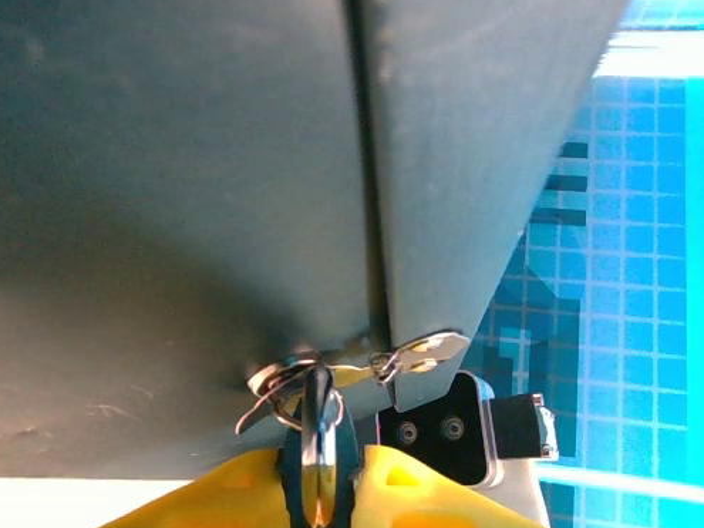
> I need to know: is point (x=619, y=244) over 300 mm from the camera? Write 1 for yes and 0 for no.
1
> I need to know: is point (x=603, y=86) over 1700 mm from the camera? Write 1 for yes and 0 for no.
0
> I need to know: is point (x=413, y=480) over 100 mm from the camera? Write 1 for yes and 0 for no.
0
> I need to know: is point (x=519, y=278) over 1500 mm from the camera? Write 1 for yes and 0 for no.
0
> I need to know: is point (x=464, y=514) over 40 mm from the camera? Write 1 for yes and 0 for no.
1
